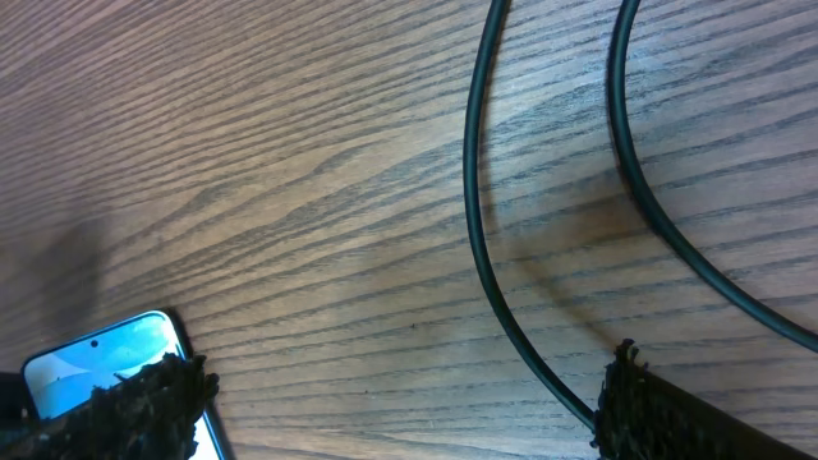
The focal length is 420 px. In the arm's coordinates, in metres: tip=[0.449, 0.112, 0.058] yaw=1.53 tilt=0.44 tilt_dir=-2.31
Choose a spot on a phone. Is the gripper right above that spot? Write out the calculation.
Phone: at (81, 366)
Spot straight below the gripper: (464, 297)
Offset right in the image ≈ -0.186 m
Offset up in the image ≈ -0.051 m
Image right, in the arm's axes = (cos(yaw), sin(yaw)) = (cos(1.53), sin(1.53)) = (0.041, 0.999)
Image up, in the arm's axes = (-sin(yaw), cos(yaw)) = (-0.999, 0.041)
Move = offset right × image right + offset up × image up = -0.186 × (0.041, 0.999) + (-0.051) × (-0.999, 0.041) = (0.043, -0.188) m
Goal = tip + move = (0.449, 0.112) + (0.043, -0.188) = (0.492, -0.076) m
Length of the move = √(0.043² + (-0.188)²) = 0.193 m
Lined up (within 0.02 m)? 0.193 ≥ 0.02, so no
